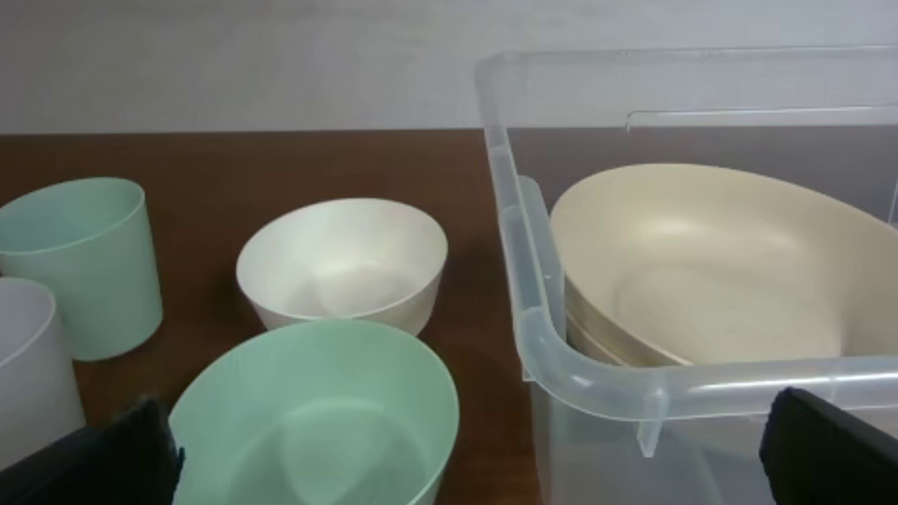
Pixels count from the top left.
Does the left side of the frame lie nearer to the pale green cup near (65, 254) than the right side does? yes
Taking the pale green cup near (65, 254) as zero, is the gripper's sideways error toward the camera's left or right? right
